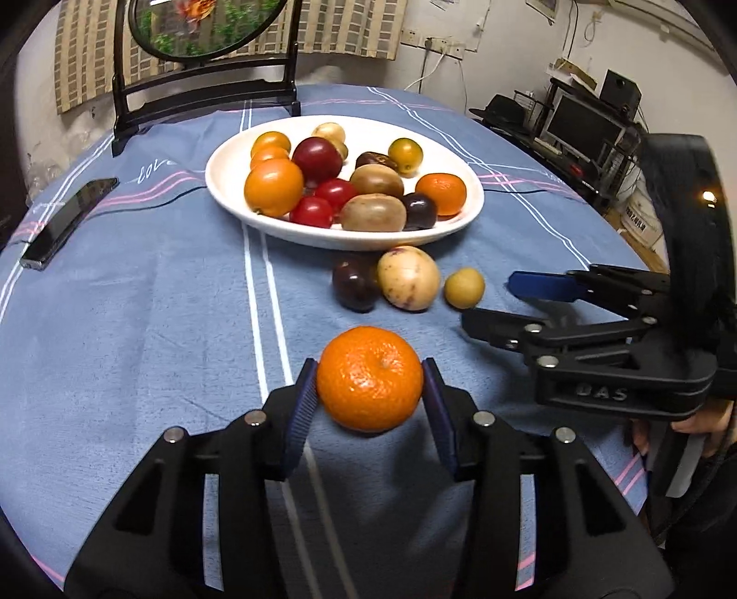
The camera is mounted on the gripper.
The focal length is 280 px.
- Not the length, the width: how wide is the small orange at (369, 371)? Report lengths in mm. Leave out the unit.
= 42
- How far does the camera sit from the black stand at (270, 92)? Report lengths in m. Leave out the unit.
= 0.418
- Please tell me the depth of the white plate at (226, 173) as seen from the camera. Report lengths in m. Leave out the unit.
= 0.214
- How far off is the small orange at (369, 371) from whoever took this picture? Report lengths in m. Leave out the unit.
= 0.102
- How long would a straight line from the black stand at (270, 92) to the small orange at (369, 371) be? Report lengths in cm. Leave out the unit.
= 55.2
